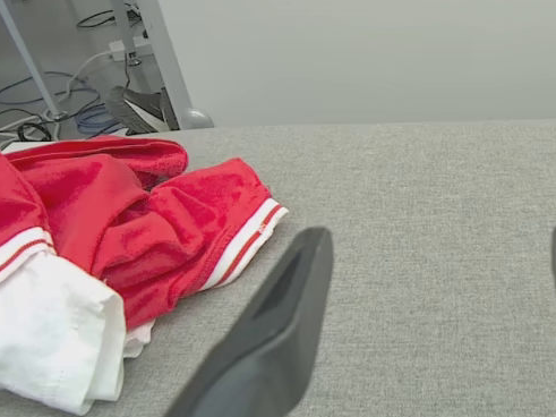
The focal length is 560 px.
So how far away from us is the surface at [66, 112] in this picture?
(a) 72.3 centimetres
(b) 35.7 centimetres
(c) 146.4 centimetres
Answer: (c) 146.4 centimetres
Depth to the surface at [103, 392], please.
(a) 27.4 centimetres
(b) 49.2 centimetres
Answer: (a) 27.4 centimetres
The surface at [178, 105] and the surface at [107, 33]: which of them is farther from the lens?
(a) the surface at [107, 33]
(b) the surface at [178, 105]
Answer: (a) the surface at [107, 33]
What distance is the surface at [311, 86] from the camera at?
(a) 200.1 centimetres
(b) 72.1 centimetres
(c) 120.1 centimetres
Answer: (b) 72.1 centimetres
